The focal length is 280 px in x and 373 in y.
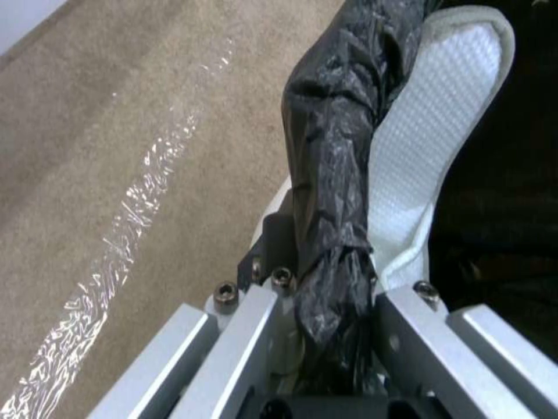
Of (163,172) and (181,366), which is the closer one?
(181,366)

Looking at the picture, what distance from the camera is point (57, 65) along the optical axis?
0.431 metres

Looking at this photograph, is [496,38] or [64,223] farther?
[64,223]

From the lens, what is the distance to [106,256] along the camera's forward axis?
36.5 cm

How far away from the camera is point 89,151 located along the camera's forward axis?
0.404 m

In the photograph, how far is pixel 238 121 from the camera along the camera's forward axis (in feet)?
1.636

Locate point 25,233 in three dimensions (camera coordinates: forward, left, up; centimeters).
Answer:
(34.7, 31.2, -2.3)

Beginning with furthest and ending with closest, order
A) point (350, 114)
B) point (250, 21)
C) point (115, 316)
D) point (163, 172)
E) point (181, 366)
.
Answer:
1. point (250, 21)
2. point (163, 172)
3. point (115, 316)
4. point (350, 114)
5. point (181, 366)

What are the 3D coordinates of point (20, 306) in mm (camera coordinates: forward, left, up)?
(322, 296, -83)

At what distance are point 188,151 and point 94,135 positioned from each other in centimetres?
13.2

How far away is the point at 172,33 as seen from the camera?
520mm

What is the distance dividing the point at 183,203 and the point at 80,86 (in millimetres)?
213

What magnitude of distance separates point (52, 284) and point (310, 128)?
0.379 metres

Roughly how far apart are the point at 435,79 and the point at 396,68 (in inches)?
1.71

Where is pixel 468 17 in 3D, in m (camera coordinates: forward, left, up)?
(0.132, -0.089, 0.067)

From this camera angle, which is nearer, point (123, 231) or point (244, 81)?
point (123, 231)

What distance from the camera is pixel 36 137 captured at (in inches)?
15.31

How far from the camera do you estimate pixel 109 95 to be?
441 mm

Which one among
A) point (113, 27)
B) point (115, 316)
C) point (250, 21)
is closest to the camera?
point (115, 316)

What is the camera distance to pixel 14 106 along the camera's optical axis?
0.393m

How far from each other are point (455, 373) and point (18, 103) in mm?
542

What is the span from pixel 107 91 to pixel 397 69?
0.467 m

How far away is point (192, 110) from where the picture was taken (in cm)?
47.7
